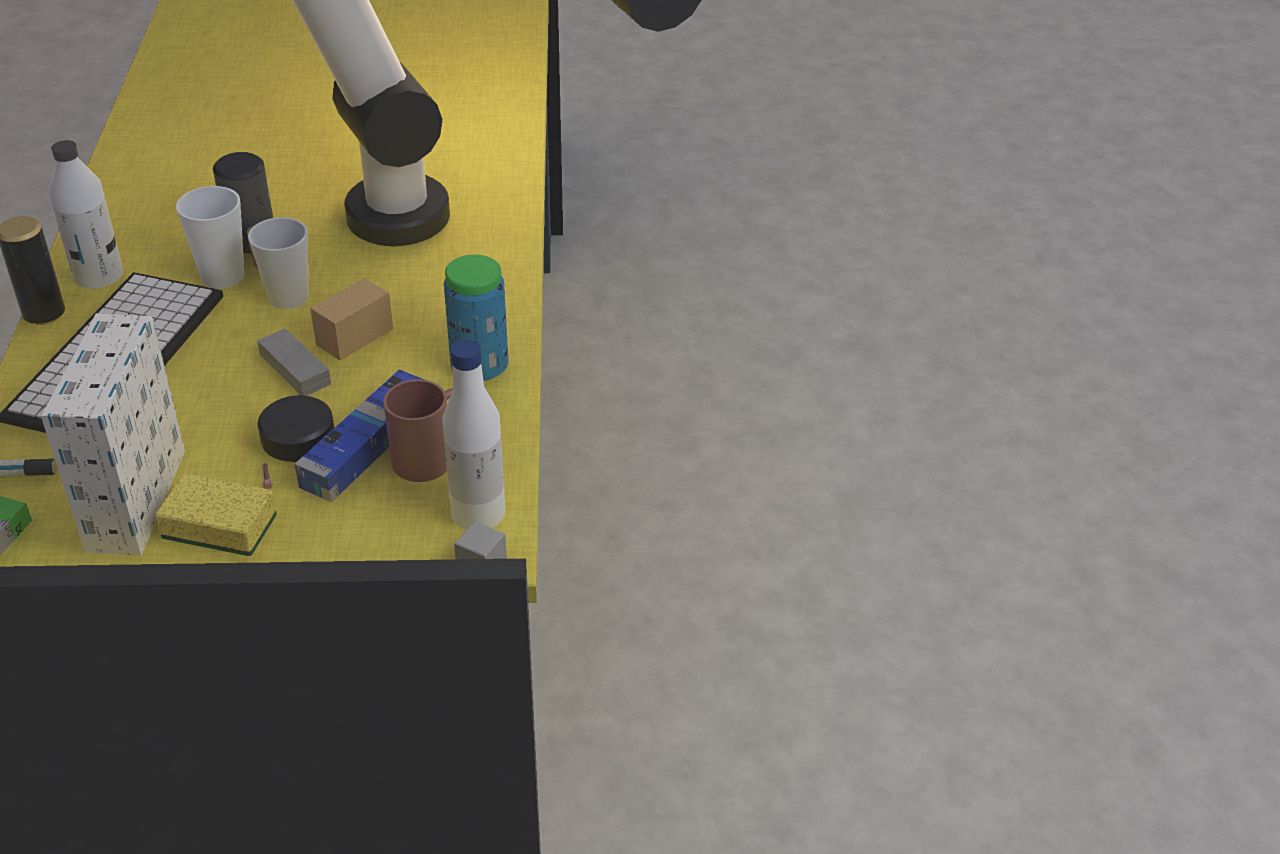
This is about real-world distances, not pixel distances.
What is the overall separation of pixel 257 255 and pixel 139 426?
371mm

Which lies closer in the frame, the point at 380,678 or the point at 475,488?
the point at 380,678

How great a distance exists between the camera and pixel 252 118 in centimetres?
233.2

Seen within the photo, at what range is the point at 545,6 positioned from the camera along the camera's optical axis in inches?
103.34

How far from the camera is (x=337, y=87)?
6.620ft

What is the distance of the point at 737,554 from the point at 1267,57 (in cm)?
247.5

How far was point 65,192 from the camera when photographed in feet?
6.271

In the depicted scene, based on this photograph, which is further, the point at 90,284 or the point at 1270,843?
the point at 1270,843

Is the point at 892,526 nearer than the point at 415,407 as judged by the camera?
No

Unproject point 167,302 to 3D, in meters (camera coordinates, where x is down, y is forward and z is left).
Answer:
(-0.158, 1.955, 0.601)

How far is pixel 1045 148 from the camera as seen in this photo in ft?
12.705

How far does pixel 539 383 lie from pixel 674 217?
71.16 inches

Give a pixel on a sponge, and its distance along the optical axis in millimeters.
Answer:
(216, 514), 1641 millimeters

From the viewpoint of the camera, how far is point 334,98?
80.03 inches

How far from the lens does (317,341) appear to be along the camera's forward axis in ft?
6.275

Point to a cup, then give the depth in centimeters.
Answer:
(214, 234), 194.2 centimeters

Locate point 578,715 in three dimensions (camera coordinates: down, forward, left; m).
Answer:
(0.473, 2.516, 0.101)

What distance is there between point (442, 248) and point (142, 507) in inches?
24.01

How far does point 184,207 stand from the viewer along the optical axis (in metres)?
1.967
